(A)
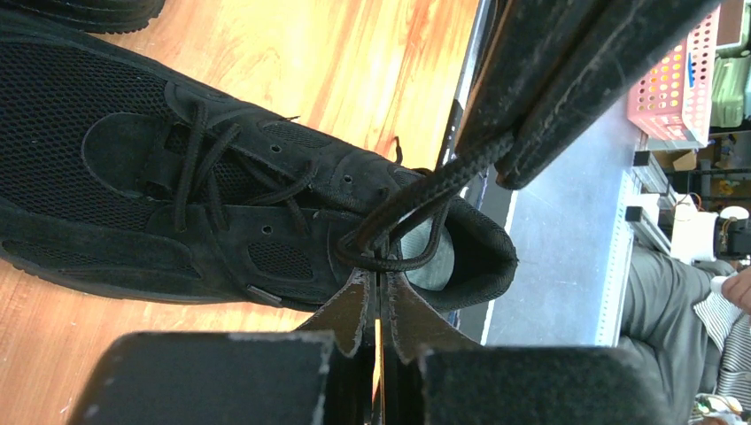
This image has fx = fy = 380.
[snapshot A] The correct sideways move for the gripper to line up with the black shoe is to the left.
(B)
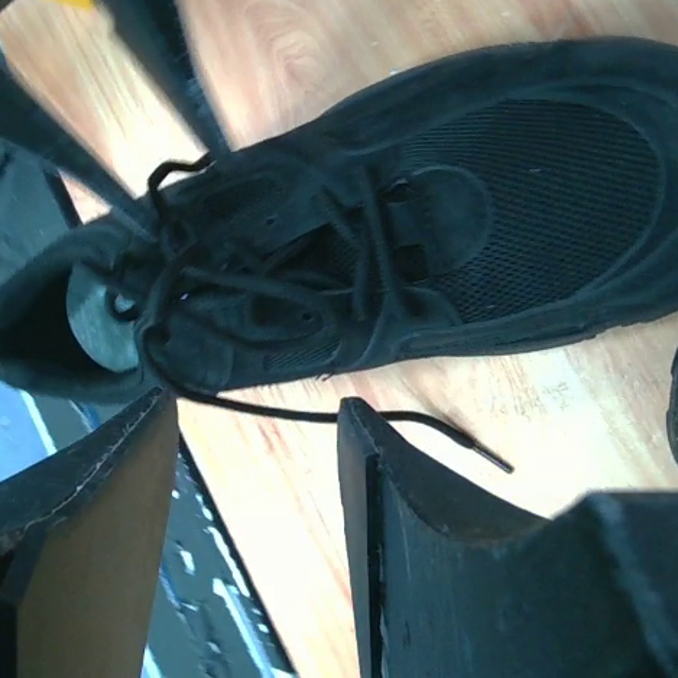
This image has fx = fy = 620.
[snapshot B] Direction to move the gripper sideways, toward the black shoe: right.
